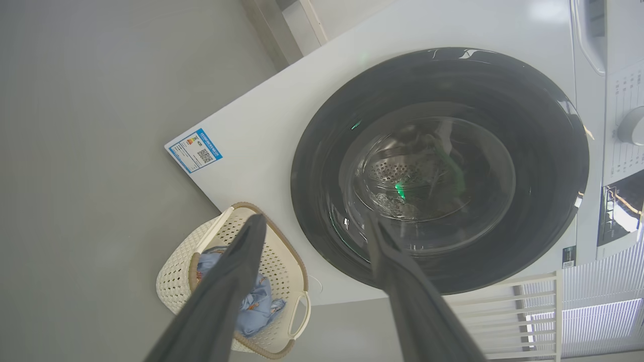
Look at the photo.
- Say the depth of pixel [159, 327]. A rough figure will do.
- About 0.41 meters.
- Is pixel [386, 24] or is pixel [492, 233] the farther one from the camera?
- Pixel [492, 233].
- Find the distance between pixel [432, 16] and the camera. A rough figure will do.
- About 0.31 meters.
- Which of pixel [586, 136] and pixel [101, 199] is at the front, depth-wise?
- Pixel [586, 136].
- For this image, determine the depth of pixel [338, 83]. A rough figure will do.
- About 0.38 meters.
- Calculate the distance from pixel [338, 83] to pixel [101, 199]. A rough figure will do.
- About 0.43 meters.
